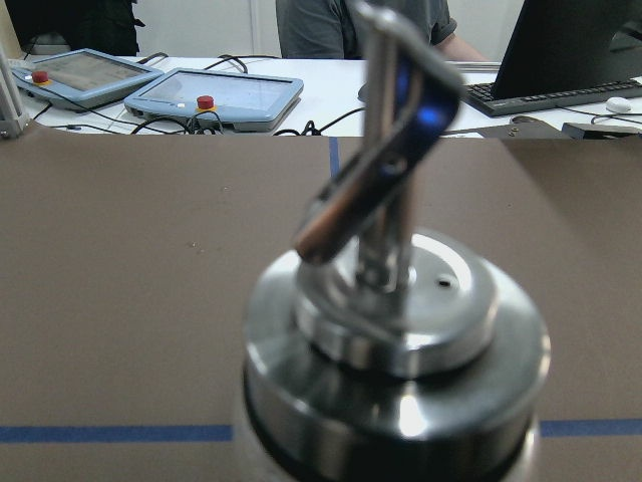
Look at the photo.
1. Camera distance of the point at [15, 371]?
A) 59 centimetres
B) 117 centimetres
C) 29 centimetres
C) 29 centimetres
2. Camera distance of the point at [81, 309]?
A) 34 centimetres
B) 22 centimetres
A) 34 centimetres
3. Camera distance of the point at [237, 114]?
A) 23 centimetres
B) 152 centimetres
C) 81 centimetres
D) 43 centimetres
C) 81 centimetres
